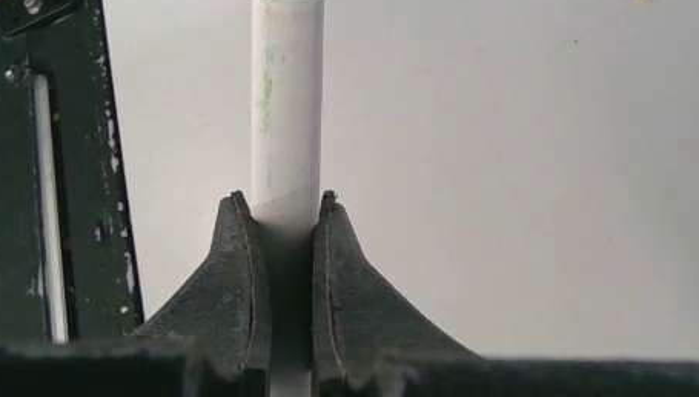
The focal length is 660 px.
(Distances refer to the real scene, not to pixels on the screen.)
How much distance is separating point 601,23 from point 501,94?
6.4 centimetres

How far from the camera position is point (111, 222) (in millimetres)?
406

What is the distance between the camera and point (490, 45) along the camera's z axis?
368 mm

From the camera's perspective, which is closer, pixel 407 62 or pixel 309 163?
pixel 309 163

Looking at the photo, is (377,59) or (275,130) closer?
(275,130)

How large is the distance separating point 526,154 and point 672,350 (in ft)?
0.359

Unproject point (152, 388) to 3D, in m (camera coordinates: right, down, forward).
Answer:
(-0.010, 0.010, 0.034)

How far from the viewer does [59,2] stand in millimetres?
463

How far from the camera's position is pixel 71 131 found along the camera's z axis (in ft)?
1.435

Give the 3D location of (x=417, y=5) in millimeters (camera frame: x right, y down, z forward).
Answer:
(40, -114, 388)

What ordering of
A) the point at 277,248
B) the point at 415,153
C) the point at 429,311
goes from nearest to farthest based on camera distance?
the point at 277,248, the point at 429,311, the point at 415,153

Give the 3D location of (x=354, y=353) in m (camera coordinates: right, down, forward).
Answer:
(0.000, 0.016, 0.073)

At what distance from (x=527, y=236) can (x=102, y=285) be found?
246 millimetres

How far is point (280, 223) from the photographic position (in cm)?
12.1

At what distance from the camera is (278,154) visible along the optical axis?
11.8 cm

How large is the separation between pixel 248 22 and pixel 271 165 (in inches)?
12.75

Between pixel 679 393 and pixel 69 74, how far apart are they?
0.479 meters

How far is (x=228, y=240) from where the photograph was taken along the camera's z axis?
111mm

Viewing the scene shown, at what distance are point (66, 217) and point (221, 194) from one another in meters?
0.112

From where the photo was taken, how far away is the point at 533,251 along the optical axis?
332mm

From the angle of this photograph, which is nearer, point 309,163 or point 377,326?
point 377,326

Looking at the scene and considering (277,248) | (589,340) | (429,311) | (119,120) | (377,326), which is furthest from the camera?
(119,120)

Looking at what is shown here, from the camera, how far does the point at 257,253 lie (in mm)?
111
